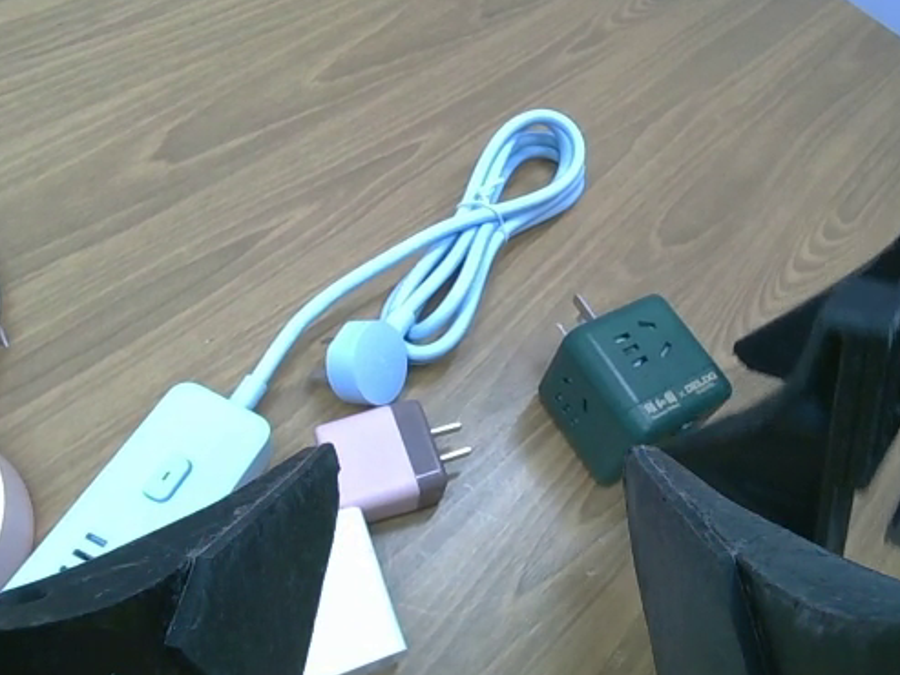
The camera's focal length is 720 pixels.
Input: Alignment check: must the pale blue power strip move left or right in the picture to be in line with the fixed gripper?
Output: right
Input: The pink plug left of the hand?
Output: Yes.
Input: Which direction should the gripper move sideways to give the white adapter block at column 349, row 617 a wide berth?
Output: right
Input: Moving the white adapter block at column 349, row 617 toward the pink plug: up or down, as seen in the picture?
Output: up
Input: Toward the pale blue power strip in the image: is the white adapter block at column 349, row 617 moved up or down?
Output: up
